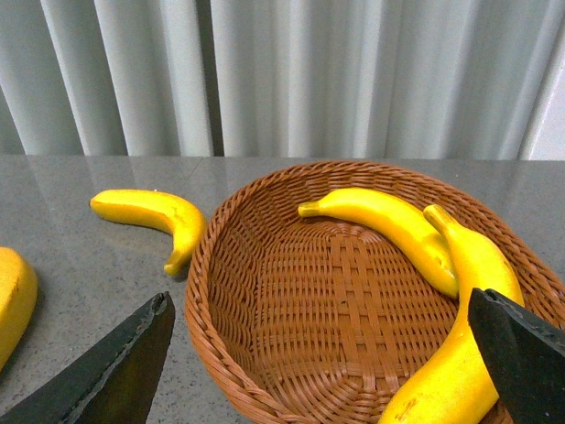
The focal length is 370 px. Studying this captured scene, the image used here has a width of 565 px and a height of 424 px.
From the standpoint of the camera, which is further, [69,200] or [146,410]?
[69,200]

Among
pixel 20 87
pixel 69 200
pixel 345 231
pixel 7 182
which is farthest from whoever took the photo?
pixel 20 87

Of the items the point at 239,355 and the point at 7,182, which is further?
the point at 7,182

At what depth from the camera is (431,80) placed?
1.943 ft

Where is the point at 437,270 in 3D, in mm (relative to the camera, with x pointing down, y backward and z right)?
(49, -304, 130)

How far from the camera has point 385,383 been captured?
0.237m

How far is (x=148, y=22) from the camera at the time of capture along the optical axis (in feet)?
1.895

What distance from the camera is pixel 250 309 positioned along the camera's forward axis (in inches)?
11.55

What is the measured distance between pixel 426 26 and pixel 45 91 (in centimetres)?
63.6

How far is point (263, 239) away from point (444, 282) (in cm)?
17.4

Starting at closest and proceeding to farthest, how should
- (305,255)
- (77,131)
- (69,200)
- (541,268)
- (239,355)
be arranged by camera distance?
1. (239,355)
2. (541,268)
3. (305,255)
4. (69,200)
5. (77,131)

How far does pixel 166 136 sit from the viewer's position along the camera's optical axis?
0.672 m

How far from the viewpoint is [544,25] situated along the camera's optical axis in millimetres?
529

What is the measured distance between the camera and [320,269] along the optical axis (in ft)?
1.127

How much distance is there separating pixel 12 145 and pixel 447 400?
808 mm

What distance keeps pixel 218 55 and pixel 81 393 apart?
1.896 ft

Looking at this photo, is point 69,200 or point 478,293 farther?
point 69,200

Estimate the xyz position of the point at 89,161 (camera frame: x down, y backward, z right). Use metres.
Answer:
(-0.087, -0.624, -0.333)

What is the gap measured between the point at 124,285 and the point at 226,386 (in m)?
0.211

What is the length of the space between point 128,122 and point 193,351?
48.1 centimetres

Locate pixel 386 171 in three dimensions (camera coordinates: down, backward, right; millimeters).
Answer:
(-45, -410, 117)

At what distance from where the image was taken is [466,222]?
0.339 m

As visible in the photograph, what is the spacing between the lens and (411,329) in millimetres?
279
